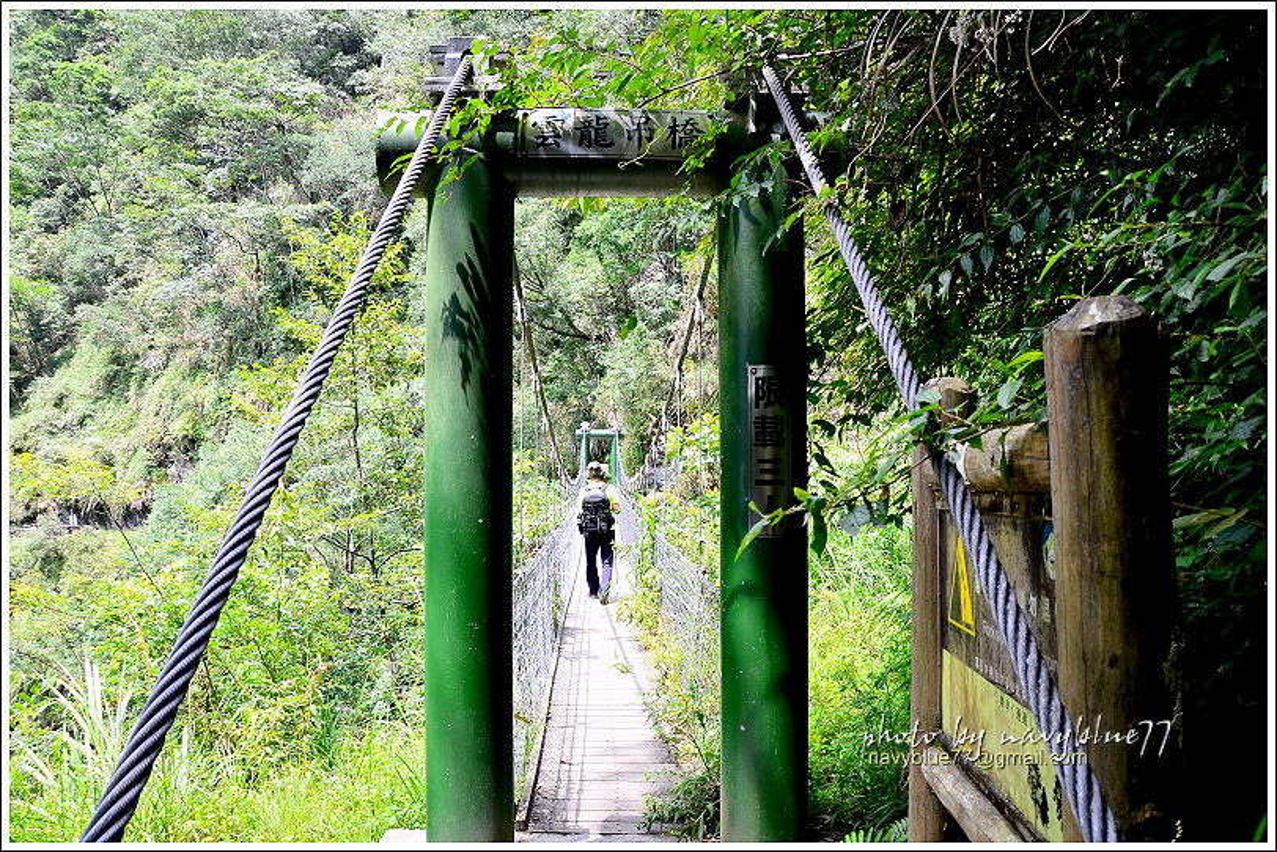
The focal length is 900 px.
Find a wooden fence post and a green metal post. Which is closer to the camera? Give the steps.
Wooden fence post: pixel (1115, 555), depth ~ 139.8 cm
Green metal post: pixel (467, 510), depth ~ 301.4 cm
Compare the depths: 139.8 < 301.4
Closer to the camera: wooden fence post
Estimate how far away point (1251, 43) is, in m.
2.207
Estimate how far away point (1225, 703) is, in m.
1.952
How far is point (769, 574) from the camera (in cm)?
304.6
